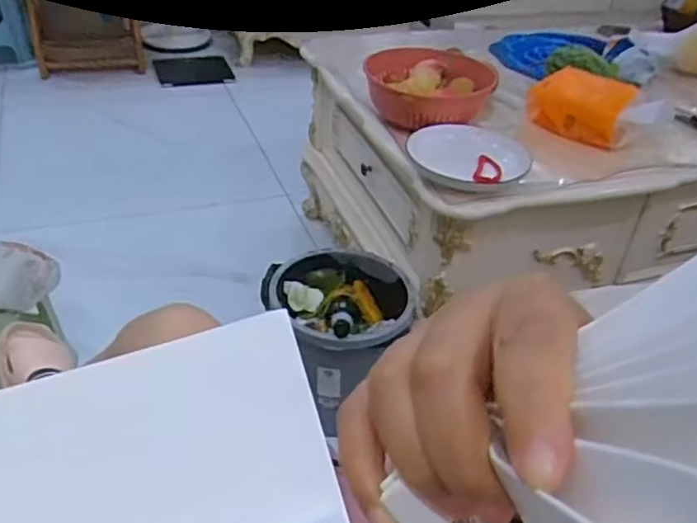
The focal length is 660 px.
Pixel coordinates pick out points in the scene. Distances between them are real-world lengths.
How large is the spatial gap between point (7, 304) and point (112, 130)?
1.579 meters

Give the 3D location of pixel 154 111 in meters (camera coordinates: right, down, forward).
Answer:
(-0.798, -0.617, 2.703)

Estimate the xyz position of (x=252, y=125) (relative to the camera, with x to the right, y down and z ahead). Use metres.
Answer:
(-0.368, -0.523, 2.526)

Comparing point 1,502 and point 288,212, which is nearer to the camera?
point 1,502

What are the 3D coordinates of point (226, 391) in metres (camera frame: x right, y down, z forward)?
(-0.097, 0.103, 0.520)

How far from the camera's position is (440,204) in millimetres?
1103

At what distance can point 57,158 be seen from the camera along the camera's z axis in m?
2.383

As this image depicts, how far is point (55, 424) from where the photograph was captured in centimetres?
49.8

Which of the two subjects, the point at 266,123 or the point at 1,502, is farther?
the point at 266,123

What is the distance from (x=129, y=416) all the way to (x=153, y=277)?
1.455 meters

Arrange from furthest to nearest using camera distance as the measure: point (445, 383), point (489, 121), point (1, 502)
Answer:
point (489, 121) > point (1, 502) > point (445, 383)

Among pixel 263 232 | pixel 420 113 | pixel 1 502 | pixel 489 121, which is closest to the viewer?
pixel 1 502

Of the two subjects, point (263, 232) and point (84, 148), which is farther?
point (84, 148)

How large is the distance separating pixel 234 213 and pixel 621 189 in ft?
4.261

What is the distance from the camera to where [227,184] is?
2244 mm

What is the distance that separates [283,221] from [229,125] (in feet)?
2.410

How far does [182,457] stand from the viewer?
1.659 ft

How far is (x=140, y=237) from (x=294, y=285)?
0.975 meters

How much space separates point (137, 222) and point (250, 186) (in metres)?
0.385

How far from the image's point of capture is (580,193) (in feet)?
3.776

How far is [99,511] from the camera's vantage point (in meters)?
0.487

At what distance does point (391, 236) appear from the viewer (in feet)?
4.512

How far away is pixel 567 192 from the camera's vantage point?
3.759ft
